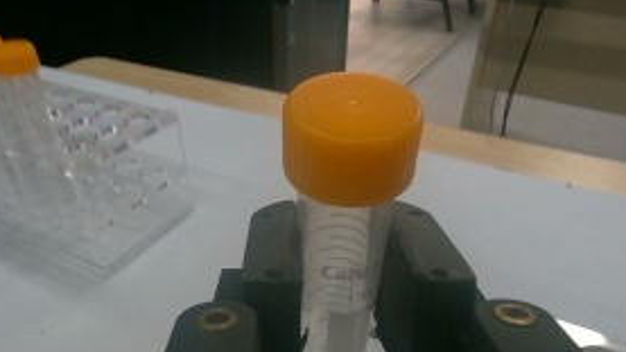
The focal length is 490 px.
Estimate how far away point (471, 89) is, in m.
1.491
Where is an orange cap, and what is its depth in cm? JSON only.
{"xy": [351, 111], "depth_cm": 6.4}
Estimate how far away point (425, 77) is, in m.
2.500
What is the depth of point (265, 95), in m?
0.549
